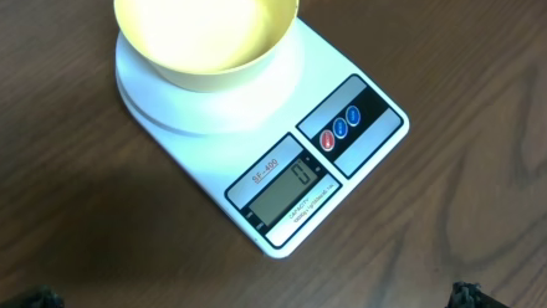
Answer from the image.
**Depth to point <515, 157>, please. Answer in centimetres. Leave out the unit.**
32.6

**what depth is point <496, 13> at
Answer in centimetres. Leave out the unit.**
37.8

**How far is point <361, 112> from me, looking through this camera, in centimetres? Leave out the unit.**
31.2

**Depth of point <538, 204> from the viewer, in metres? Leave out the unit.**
0.312

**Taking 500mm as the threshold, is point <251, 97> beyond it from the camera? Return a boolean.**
false

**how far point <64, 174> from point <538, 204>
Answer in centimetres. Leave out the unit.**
36.3

